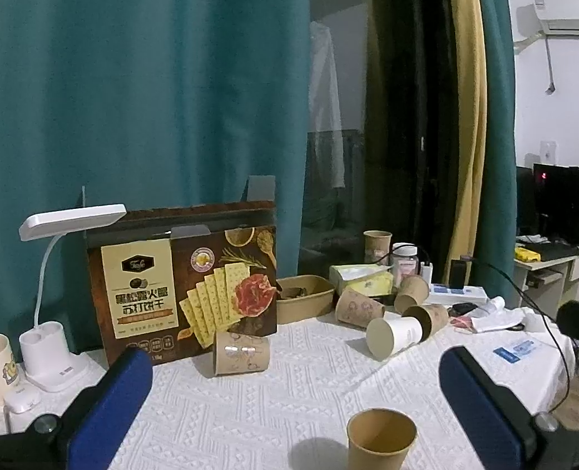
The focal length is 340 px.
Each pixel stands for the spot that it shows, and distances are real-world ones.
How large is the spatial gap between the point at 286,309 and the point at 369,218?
943 millimetres

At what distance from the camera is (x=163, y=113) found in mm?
572

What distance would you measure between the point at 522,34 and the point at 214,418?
9.053 feet

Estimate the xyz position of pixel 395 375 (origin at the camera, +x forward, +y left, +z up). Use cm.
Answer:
(50.5, -17.3, -22.9)

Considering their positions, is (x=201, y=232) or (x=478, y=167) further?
(x=478, y=167)

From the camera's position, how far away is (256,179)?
2.259ft

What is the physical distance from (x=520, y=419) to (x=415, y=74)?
1.480 metres

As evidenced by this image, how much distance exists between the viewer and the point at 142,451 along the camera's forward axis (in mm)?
329

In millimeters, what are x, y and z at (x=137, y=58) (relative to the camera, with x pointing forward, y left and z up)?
(504, 268, 314)

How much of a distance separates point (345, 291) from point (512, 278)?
0.900m

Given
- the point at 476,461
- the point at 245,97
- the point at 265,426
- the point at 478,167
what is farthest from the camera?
the point at 478,167

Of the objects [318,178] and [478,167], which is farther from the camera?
[318,178]

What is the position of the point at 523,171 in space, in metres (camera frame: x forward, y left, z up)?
(1.558, -1.293, 0.369)

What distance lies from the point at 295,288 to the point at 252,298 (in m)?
0.198

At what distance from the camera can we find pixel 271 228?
2.036 feet

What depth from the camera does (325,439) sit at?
0.374m

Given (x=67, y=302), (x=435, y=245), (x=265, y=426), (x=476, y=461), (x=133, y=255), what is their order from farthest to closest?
1. (x=435, y=245)
2. (x=67, y=302)
3. (x=133, y=255)
4. (x=265, y=426)
5. (x=476, y=461)

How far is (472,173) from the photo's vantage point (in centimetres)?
112.6

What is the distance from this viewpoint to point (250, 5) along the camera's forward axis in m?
0.578

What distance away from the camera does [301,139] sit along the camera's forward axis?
2.283ft

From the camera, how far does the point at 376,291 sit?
2.427ft

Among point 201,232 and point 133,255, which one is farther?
point 201,232

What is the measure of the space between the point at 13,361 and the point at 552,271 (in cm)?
194.8
